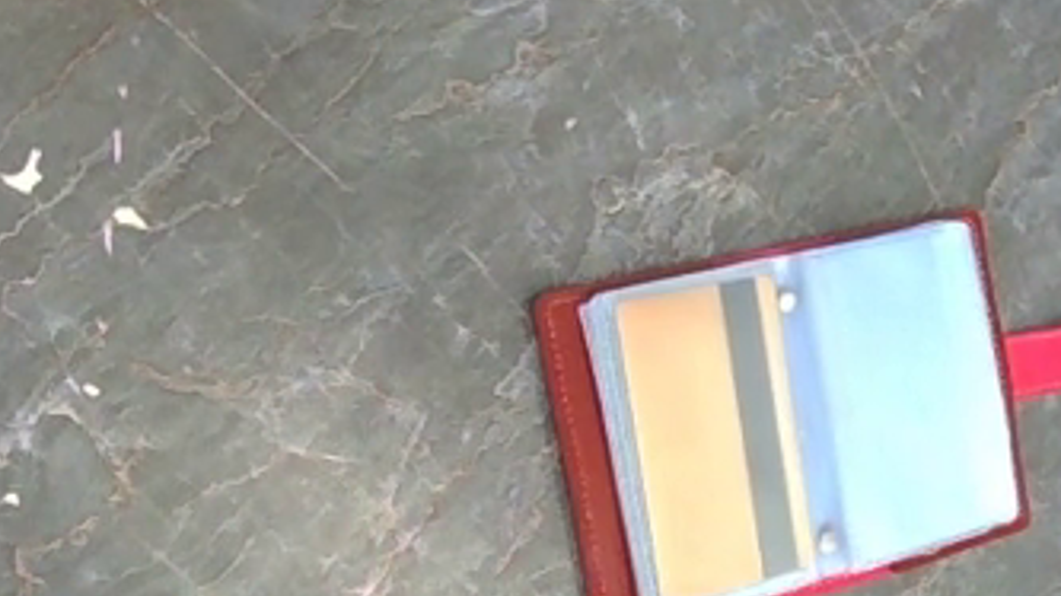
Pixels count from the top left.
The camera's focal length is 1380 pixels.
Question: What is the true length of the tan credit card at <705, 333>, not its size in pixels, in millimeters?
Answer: I'd say 86 mm.

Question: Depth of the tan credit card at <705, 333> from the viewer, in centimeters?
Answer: 38.6 cm from the camera.

